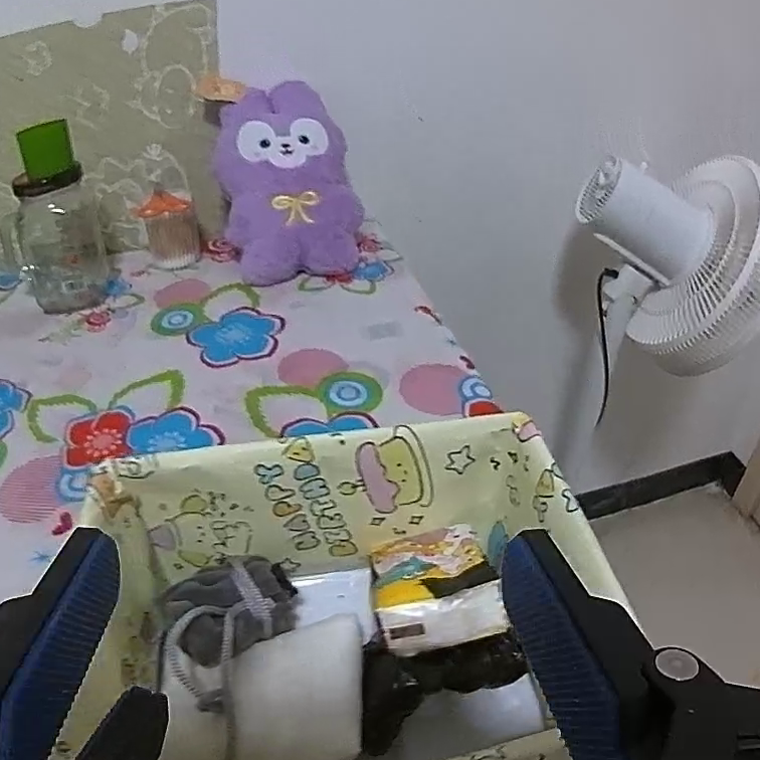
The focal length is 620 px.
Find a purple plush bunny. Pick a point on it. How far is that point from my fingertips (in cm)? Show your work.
Where the fingertips would meet: at (314, 547), depth ≈ 12.9 cm
Purple plush bunny: at (282, 152), depth ≈ 57.9 cm
Ahead = object depth - fingertip depth = 57.9 - 12.9 = 45.0 cm
Right of the fingertips ≈ -2.7 cm
Down from the fingertips ≈ -25.6 cm
Distance = √(ahead² + right² + down²) = √(45.0² + (-2.7)² + (-25.6)²) = 51.8 cm
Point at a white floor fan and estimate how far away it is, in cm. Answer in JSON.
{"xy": [707, 247], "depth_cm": 59.5}
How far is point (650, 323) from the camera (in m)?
0.665
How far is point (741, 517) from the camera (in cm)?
116.2
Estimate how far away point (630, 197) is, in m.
0.591
